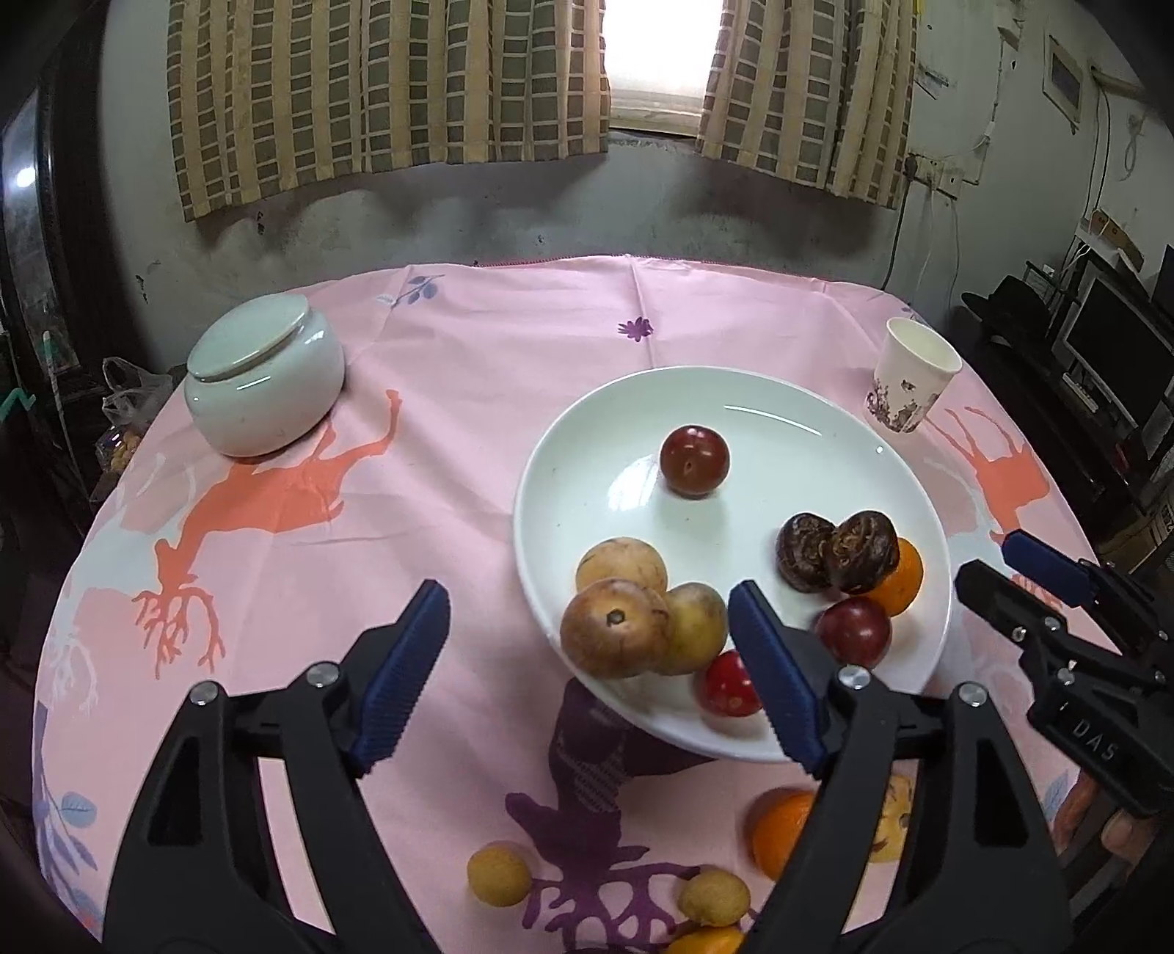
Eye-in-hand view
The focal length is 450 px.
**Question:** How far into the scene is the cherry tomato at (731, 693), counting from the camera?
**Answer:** 0.160 m

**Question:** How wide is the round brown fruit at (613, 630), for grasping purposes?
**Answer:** 0.041 m

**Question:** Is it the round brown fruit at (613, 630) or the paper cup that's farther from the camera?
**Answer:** the paper cup

